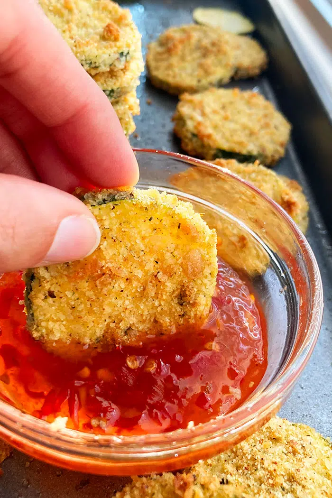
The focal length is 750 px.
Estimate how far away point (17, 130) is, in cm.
20.7
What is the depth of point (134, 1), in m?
0.41
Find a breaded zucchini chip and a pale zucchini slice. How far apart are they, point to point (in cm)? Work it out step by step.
Breaded zucchini chip: at (128, 274), depth ≈ 17.7 cm
Pale zucchini slice: at (223, 20), depth ≈ 39.8 cm
Gap across the image ≈ 13.3 cm
Depth gap = 39.8 − 17.7 = 22.1 cm
Distance = √(gap across the image² + depth gap²) = √(13.3² + 22.1²) = 25.8 cm
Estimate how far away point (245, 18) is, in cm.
40.3
